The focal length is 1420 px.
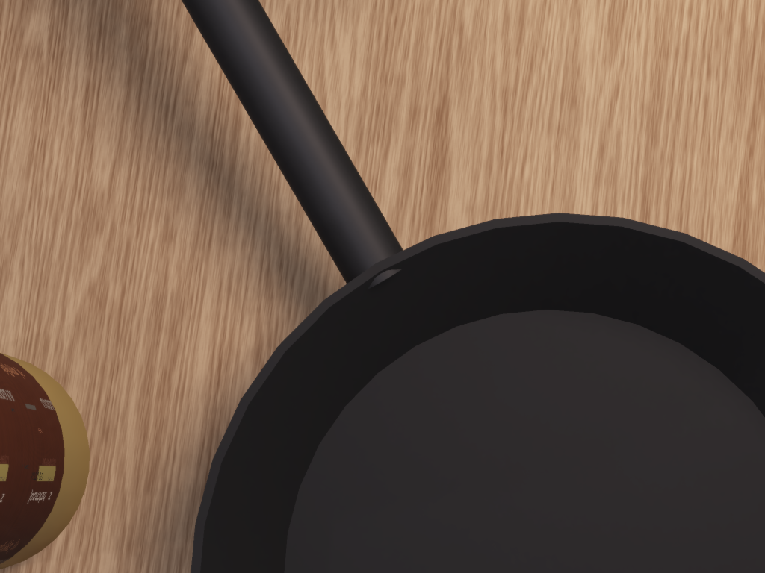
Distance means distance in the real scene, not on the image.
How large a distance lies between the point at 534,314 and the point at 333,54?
12.0 cm

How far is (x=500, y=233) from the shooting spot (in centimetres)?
46.4

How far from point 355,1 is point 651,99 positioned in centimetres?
11.4

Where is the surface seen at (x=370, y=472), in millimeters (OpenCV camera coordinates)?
(-4, 65, 492)

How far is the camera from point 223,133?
0.512 m

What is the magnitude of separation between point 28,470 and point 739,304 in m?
0.234

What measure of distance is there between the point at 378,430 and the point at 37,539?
120 millimetres

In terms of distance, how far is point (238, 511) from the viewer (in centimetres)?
46.3

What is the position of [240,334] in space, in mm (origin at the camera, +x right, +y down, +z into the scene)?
(-50, 17, 503)

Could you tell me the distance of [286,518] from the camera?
1.599 feet

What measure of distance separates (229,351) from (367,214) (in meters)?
0.079

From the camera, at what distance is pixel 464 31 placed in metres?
0.518

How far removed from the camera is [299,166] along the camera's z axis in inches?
18.07

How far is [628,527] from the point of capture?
0.489 metres

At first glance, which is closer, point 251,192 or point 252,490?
point 252,490

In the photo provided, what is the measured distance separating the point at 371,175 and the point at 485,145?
0.141 feet

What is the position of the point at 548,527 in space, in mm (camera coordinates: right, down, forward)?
(57, 84, 489)

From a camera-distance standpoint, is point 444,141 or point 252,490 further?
point 444,141

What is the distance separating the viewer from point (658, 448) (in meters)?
0.493

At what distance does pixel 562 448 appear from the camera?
1.618ft
